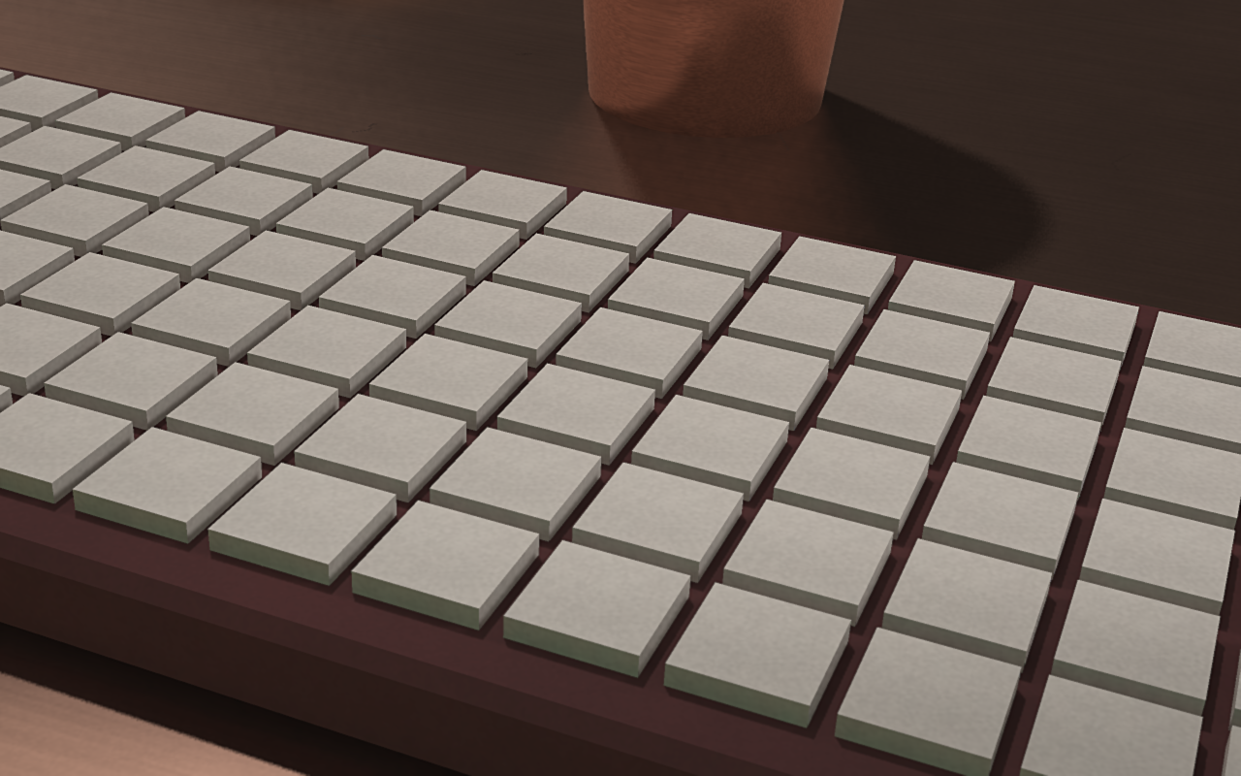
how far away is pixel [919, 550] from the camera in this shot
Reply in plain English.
It's 20.5 centimeters away.

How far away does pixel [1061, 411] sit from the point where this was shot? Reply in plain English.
Close to 23.8 centimeters.

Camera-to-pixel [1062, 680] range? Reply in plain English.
Close to 18.6 centimeters.

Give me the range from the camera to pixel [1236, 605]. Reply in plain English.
20.4 centimeters, roughly.

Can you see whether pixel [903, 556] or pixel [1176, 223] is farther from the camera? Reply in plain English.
The farther one is pixel [1176, 223].

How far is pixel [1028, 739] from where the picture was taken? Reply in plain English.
18.2 centimeters or so.

